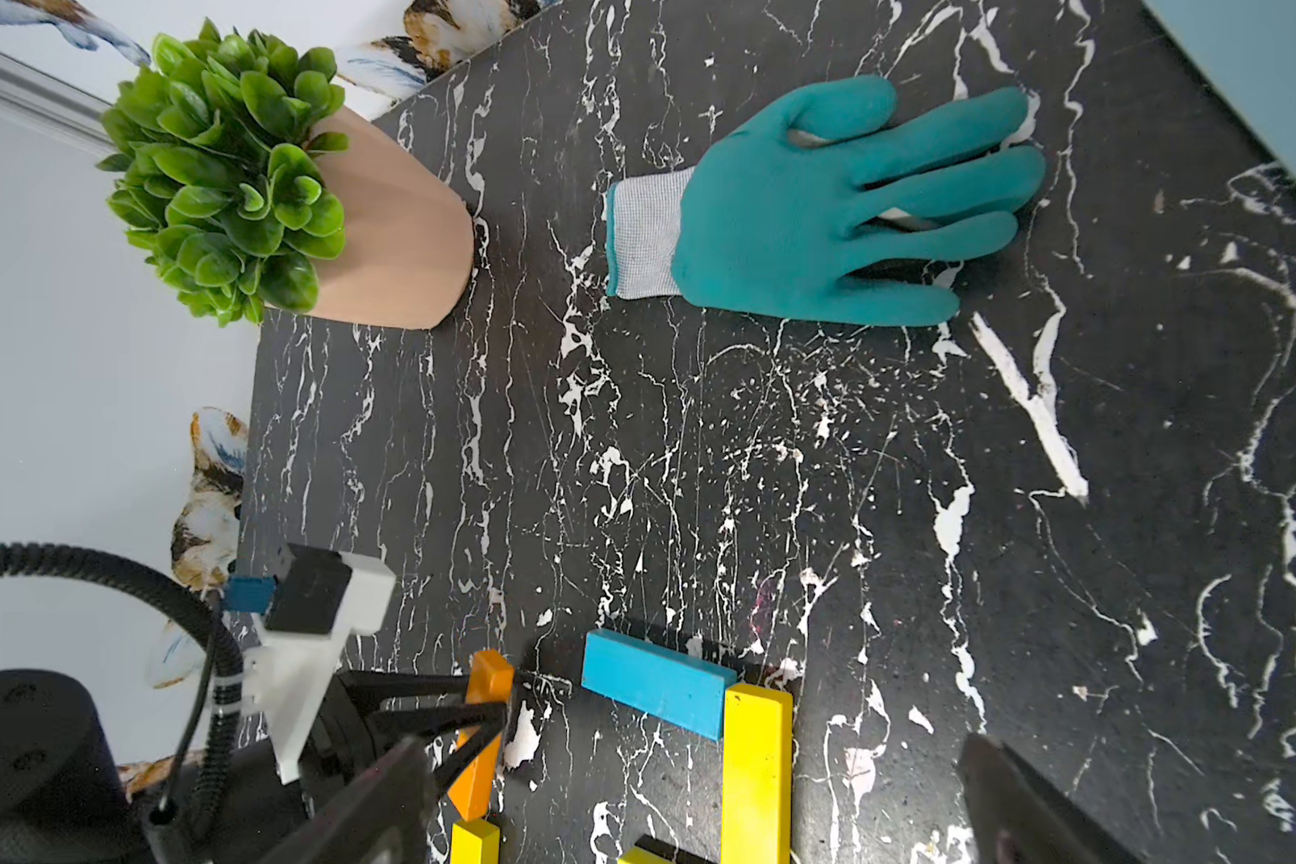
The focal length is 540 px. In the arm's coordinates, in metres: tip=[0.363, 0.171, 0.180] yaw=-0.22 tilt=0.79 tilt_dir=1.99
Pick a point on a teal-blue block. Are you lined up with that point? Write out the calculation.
Teal-blue block: at (652, 678)
Where the gripper would land, going straight down: (905, 634)
Error right in the picture ≈ -0.127 m
Error up in the picture ≈ -0.029 m
Picture right, in the arm's axes = (cos(yaw), sin(yaw)) = (cos(-0.22), sin(-0.22)) = (0.976, -0.218)
Picture up, in the arm's axes = (-sin(yaw), cos(yaw)) = (0.218, 0.976)
Move = error right × picture right + error up × picture up = -0.127 × (0.976, -0.218) + (-0.029) × (0.218, 0.976) = (-0.130, -0.001) m
Target = tip + move = (0.363, 0.171) + (-0.130, -0.001) = (0.233, 0.170) m
Length of the move = √((-0.130)² + (-0.001)²) = 0.130 m
Lined up (within 0.02 m)? 0.130 ≥ 0.02, so no
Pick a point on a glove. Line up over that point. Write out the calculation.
Glove: at (753, 231)
Where the gripper would land, going straight down: (905, 634)
Error right in the picture ≈ -0.057 m
Error up in the picture ≈ 0.179 m
Picture right, in the arm's axes = (cos(yaw), sin(yaw)) = (cos(-0.22), sin(-0.22)) = (0.976, -0.218)
Picture up, in the arm's axes = (-sin(yaw), cos(yaw)) = (0.218, 0.976)
Move = error right × picture right + error up × picture up = -0.057 × (0.976, -0.218) + 0.179 × (0.218, 0.976) = (-0.017, 0.187) m
Target = tip + move = (0.363, 0.171) + (-0.017, 0.187) = (0.346, 0.358) m
Length of the move = √((-0.017)² + 0.187²) = 0.188 m
Already lined up (within 0.02 m)? 0.188 ≥ 0.02, so no
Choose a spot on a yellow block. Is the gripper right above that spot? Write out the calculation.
Yellow block: at (759, 711)
Where the gripper would land, going straight down: (905, 634)
Error right in the picture ≈ -0.065 m
Error up in the picture ≈ -0.035 m
Picture right, in the arm's axes = (cos(yaw), sin(yaw)) = (cos(-0.22), sin(-0.22)) = (0.976, -0.218)
Picture up, in the arm's axes = (-sin(yaw), cos(yaw)) = (0.218, 0.976)
Move = error right × picture right + error up × picture up = -0.065 × (0.976, -0.218) + (-0.035) × (0.218, 0.976) = (-0.071, -0.020) m
Target = tip + move = (0.363, 0.171) + (-0.071, -0.020) = (0.292, 0.151) m
Length of the move = √((-0.071)² + (-0.020)²) = 0.074 m
Lined up (within 0.02 m)? 0.074 ≥ 0.02, so no
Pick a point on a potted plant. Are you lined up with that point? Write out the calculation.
Potted plant: at (344, 237)
Where the gripper would land, going straight down: (905, 634)
Error right in the picture ≈ -0.284 m
Error up in the picture ≈ 0.202 m
Picture right, in the arm's axes = (cos(yaw), sin(yaw)) = (cos(-0.22), sin(-0.22)) = (0.976, -0.218)
Picture up, in the arm's axes = (-sin(yaw), cos(yaw)) = (0.218, 0.976)
Move = error right × picture right + error up × picture up = -0.284 × (0.976, -0.218) + 0.202 × (0.218, 0.976) = (-0.233, 0.259) m
Target = tip + move = (0.363, 0.171) + (-0.233, 0.259) = (0.130, 0.430) m
Length of the move = √((-0.233)² + 0.259²) = 0.348 m
Lined up (within 0.02 m)? 0.348 ≥ 0.02, so no
